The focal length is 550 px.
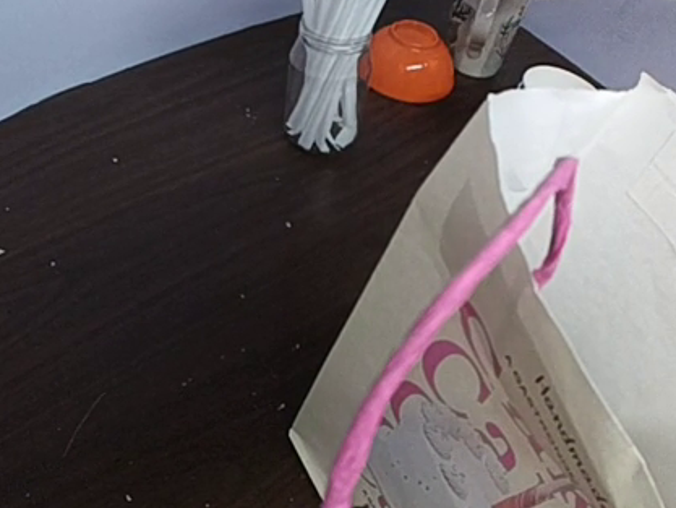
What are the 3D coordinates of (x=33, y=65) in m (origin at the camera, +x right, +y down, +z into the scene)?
(-0.325, -0.202, 0.497)

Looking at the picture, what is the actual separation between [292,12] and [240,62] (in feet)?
0.469

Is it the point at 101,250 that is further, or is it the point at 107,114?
the point at 107,114

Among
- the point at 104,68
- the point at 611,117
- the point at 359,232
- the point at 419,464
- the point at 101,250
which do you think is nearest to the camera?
the point at 419,464

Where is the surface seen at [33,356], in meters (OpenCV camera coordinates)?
(-0.224, 0.075, 0.354)

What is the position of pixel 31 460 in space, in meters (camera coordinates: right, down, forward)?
(-0.207, 0.138, 0.310)

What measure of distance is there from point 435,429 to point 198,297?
28.8cm

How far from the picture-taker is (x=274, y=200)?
0.472m

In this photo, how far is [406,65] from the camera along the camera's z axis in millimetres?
561

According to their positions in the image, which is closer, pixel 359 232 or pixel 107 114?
pixel 359 232

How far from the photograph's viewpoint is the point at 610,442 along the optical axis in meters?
0.098

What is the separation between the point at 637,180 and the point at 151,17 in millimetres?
541

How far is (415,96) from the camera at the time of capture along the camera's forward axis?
1.891ft

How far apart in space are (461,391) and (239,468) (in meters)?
0.241

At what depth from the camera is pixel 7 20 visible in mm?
441

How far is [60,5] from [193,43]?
18.0cm

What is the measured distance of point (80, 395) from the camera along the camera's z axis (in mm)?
343

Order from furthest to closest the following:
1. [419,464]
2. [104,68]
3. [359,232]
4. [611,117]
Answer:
[104,68] > [359,232] > [611,117] > [419,464]

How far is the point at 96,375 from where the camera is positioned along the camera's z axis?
355 mm

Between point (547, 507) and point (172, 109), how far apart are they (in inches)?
20.12

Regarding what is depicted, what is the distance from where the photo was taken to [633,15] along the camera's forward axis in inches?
25.34

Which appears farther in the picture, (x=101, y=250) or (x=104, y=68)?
(x=104, y=68)

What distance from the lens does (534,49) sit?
708 millimetres
